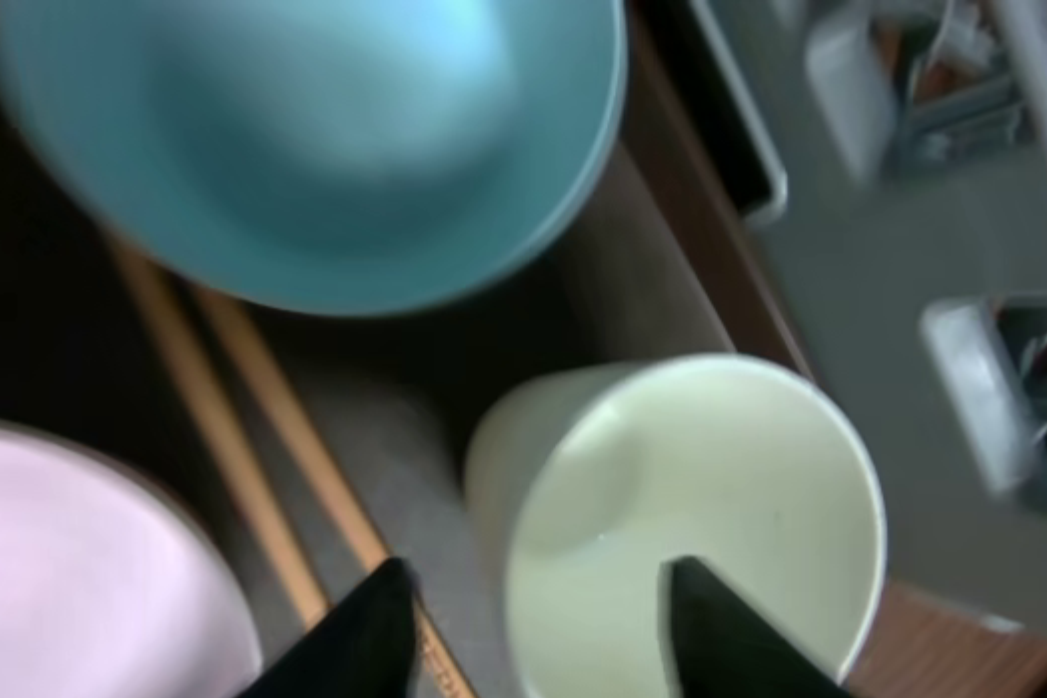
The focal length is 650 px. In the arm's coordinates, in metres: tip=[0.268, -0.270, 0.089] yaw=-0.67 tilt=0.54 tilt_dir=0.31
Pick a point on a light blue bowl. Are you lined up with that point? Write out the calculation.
Light blue bowl: at (308, 139)
Spot straight below the gripper: (506, 566)
Offset right in the picture ≈ -0.032 m
Offset up in the picture ≈ 0.089 m
Picture right, in the arm's axes = (cos(yaw), sin(yaw)) = (cos(-0.67), sin(-0.67)) = (0.784, -0.621)
Picture up, in the arm's axes = (-sin(yaw), cos(yaw)) = (0.621, 0.784)
Move = offset right * picture right + offset up * picture up = -0.032 * (0.784, -0.621) + 0.089 * (0.621, 0.784) = (0.030, 0.090) m
New position = tip + move = (0.268, -0.270) + (0.030, 0.090) = (0.298, -0.180) m
Distance to move = sqrt(0.030^2 + 0.090^2) = 0.095 m
Lined up (within 0.02 m)? 0.095 >= 0.02, so no
